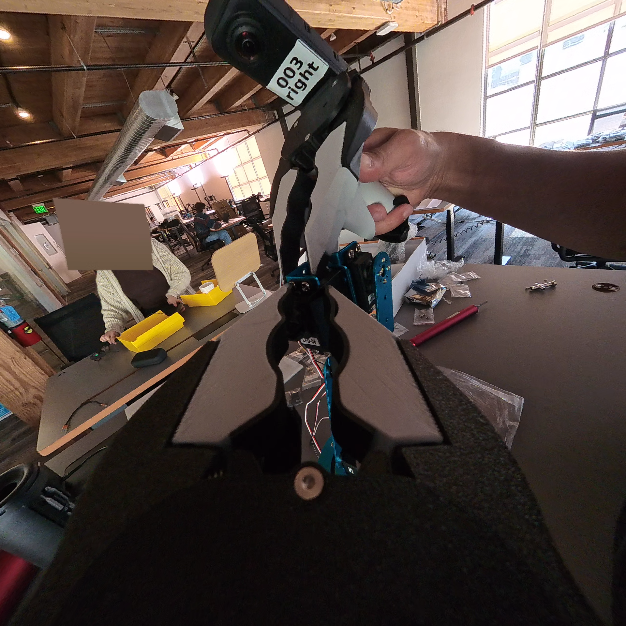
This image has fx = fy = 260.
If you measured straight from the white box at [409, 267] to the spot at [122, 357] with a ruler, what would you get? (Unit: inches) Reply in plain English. Measured in 3D, the distance from the white box at [409, 267] to the spot at [122, 357] is 61.9 in.
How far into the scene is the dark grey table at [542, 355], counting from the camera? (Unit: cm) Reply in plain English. The distance between the lens and the dark grey table at [542, 355] is 40.8 cm.
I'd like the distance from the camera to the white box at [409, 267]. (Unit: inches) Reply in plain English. The z-distance from the camera to the white box at [409, 267] is 25.5 in.
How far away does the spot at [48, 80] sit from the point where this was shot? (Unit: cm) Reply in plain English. From the viewpoint of this photo, the spot at [48, 80] is 378.5 cm away.
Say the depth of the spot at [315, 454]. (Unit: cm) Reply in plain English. The camera is separated from the spot at [315, 454] by 37.6 cm.
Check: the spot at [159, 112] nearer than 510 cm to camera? yes
